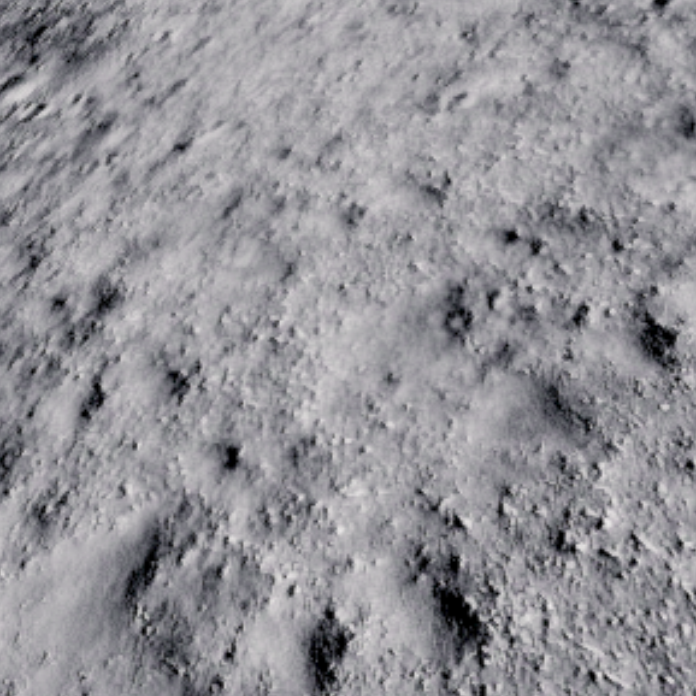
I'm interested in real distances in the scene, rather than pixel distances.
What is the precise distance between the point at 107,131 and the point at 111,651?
410 inches

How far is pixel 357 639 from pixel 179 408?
11.0ft

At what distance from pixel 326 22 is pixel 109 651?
1269 cm

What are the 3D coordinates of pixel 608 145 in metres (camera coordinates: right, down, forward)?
(3.12, -2.47, 10.11)

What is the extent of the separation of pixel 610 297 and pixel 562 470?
2256 millimetres

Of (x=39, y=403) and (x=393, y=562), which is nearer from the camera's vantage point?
(x=393, y=562)

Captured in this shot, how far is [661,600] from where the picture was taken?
565 cm

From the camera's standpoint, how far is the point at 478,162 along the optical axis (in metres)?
10.4

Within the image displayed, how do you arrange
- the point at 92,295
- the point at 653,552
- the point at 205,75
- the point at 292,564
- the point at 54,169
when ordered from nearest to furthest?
the point at 653,552 < the point at 292,564 < the point at 92,295 < the point at 54,169 < the point at 205,75

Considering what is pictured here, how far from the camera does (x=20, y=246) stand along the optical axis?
11455 millimetres

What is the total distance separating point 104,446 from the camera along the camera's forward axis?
7.89 m

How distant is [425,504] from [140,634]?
2.62 metres

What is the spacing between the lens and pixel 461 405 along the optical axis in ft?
24.3

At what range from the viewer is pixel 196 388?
326 inches

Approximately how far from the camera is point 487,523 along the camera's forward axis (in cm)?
638

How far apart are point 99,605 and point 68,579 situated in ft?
1.59

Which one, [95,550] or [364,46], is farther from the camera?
[364,46]

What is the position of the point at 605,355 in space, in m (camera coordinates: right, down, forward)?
(2.33, 0.09, 7.52)

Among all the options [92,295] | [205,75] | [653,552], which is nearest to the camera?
[653,552]

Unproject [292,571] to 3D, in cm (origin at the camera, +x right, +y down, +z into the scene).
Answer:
(-49, 188, 636)

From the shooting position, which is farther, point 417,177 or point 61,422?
point 417,177

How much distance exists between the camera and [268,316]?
8.95 m

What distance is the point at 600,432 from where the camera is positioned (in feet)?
22.5
